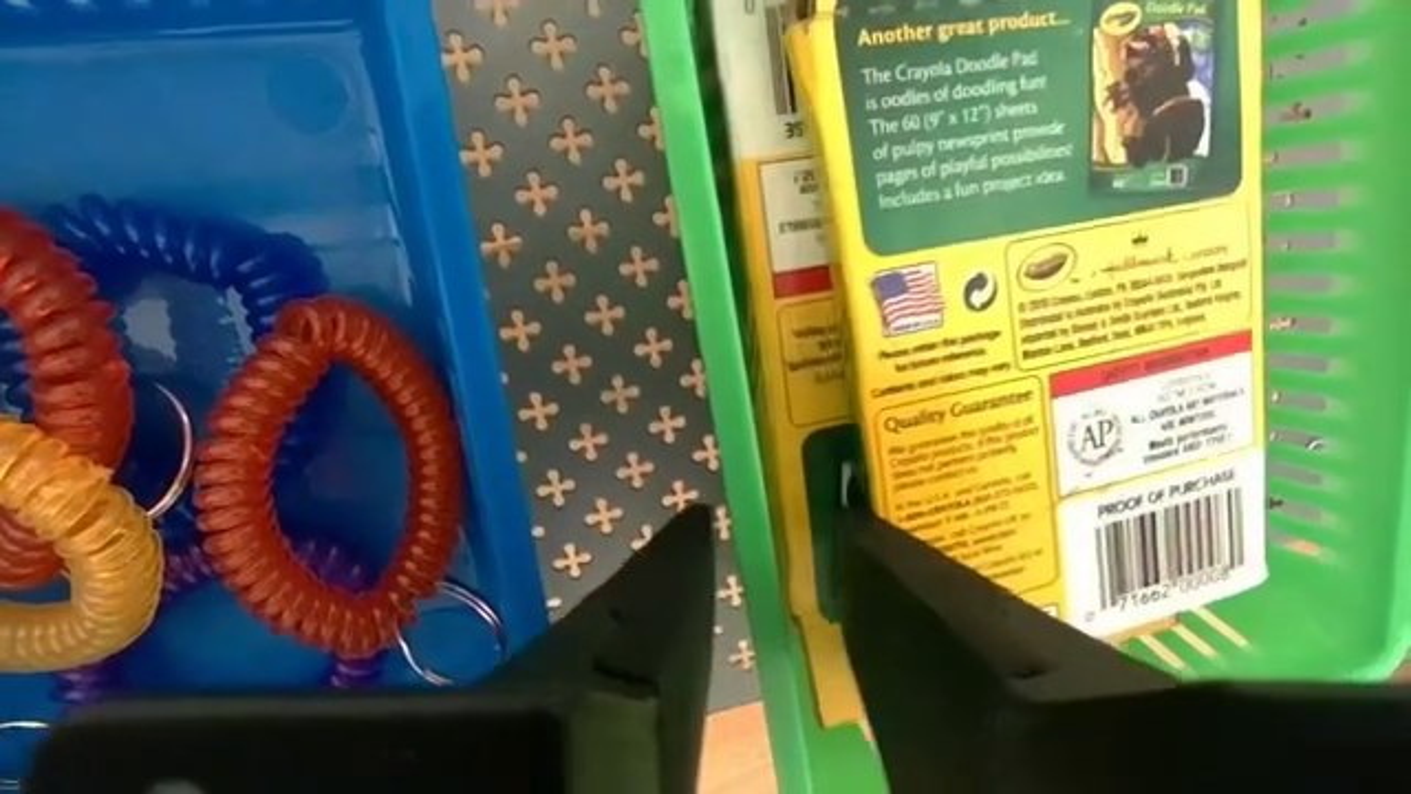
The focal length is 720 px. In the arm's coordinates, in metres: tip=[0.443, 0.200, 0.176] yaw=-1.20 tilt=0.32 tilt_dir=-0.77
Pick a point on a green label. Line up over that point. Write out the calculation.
Green label: at (1046, 109)
Spot straight below the gripper: (705, 457)
Offset right in the picture ≈ 0.033 m
Offset up in the picture ≈ 0.061 m
Picture right, in the arm's axes = (cos(yaw), sin(yaw)) = (cos(-1.20), sin(-1.20)) = (0.362, -0.932)
Picture up, in the arm's axes = (-sin(yaw), cos(yaw)) = (0.932, 0.362)
Move = offset right × picture right + offset up × picture up = 0.033 × (0.362, -0.932) + 0.061 × (0.932, 0.362) = (0.069, -0.009) m
New position = tip + move = (0.443, 0.200) + (0.069, -0.009) = (0.512, 0.191) m
Length of the move = √(0.069² + (-0.009)²) = 0.070 m
Lined up to begin with (within 0.02 m)? 0.070 ≥ 0.02, so no
